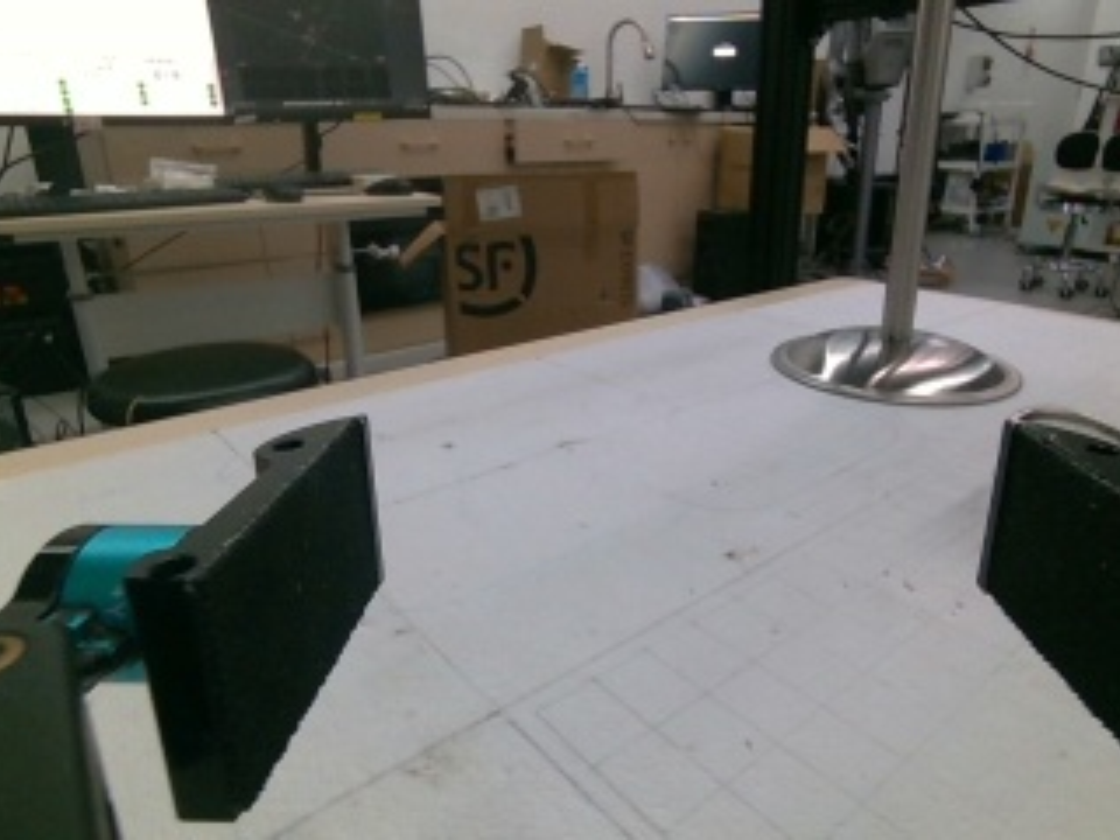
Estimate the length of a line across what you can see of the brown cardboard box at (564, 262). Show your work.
Actual size: about 49.7 cm
Edge pixels: (446, 262), (635, 262)
Apparent size = 635 - 446 = 189 px
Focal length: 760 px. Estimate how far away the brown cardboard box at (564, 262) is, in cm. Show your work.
Depth = focal length * actual size / apparent size = 760 * 49.7 / 189 = 199.9 cm
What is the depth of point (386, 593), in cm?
24.3
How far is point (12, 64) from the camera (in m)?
1.335
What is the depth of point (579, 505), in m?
0.301
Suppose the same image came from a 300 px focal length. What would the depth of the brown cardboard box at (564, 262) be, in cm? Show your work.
Depth = focal length * actual size / apparent size = 300 * 49.7 / 189 = 78.9 cm
